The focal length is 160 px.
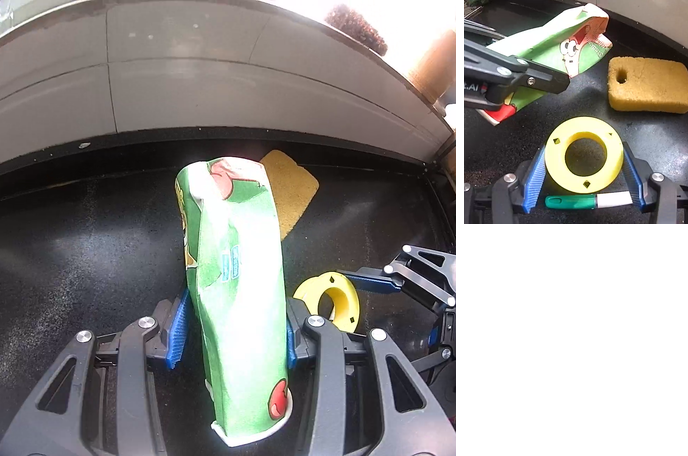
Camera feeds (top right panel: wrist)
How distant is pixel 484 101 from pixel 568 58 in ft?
0.28

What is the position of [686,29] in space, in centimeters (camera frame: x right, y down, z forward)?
(13.9, -10.5, 14.7)

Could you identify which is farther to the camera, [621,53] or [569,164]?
[621,53]

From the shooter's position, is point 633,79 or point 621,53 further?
point 621,53

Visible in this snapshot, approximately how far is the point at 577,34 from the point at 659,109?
116 millimetres

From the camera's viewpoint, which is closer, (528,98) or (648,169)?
(648,169)

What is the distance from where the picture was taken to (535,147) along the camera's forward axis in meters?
0.17

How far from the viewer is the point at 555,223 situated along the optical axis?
5.07 inches

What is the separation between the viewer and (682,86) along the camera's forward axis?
0.491ft

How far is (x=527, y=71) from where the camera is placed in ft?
0.30

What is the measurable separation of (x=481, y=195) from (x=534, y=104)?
0.14 m

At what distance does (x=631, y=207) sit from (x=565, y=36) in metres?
0.17

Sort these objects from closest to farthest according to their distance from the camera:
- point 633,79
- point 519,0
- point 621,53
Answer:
point 633,79, point 621,53, point 519,0

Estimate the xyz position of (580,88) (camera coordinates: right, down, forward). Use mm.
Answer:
(6, -29, 198)

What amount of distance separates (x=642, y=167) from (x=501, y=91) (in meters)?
0.09

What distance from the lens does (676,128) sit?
160mm

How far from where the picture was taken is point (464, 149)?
0.17 m

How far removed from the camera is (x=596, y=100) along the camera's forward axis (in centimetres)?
18.8

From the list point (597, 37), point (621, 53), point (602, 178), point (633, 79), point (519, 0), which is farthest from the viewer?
point (519, 0)

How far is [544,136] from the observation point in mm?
173

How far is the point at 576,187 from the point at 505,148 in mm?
108

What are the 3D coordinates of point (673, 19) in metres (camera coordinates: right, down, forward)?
(0.124, -0.119, 0.150)

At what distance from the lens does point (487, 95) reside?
2.52 inches
